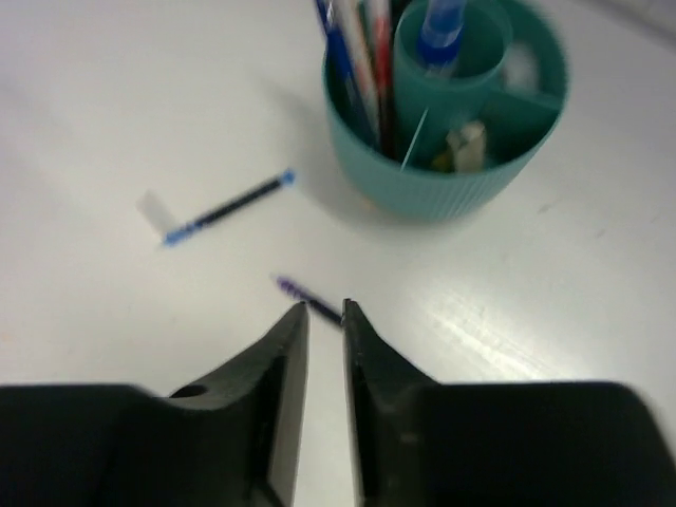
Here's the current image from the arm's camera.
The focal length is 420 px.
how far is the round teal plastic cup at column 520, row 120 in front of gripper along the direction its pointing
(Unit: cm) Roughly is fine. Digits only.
14

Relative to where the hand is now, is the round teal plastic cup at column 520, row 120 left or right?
right

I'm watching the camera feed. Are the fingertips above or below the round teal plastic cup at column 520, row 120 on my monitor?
below

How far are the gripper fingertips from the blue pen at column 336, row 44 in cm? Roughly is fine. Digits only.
18

